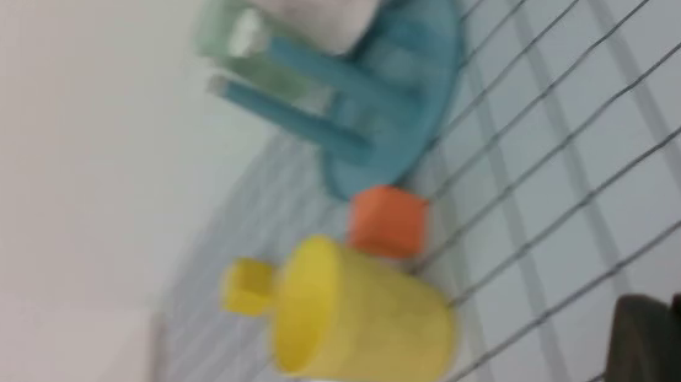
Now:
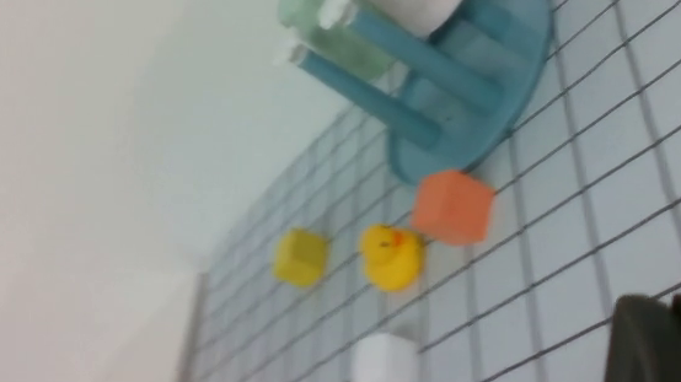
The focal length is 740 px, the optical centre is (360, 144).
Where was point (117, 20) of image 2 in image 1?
[33, 69]
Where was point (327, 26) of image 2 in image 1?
[239, 54]
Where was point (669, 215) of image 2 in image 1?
[585, 210]
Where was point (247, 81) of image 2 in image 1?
[176, 116]
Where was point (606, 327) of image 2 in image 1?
[538, 329]
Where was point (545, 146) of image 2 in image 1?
[468, 153]
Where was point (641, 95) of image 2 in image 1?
[549, 94]
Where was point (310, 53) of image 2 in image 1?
[229, 82]
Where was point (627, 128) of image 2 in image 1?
[539, 128]
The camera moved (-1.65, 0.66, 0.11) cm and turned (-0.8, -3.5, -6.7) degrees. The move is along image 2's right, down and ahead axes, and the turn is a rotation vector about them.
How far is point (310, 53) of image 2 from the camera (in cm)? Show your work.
Same point in image 1: (229, 82)
Lens distortion: small
Corrected for the turn = (229, 82) rotated by (0.8, 3.5, 6.7) degrees = (284, 60)
Parallax in x = 284 - 310 = -26 px
Pixels from centre = 284 - 360 = -76 px
Depth = (focal length × move right - pixels from centre × move ahead) / parallax = (740 × (-1.65) - (-76) × 0.11) / (-26) = (-1221 - (-8.36)) / (-26) = -1212.64 / (-26) = 46.6 cm
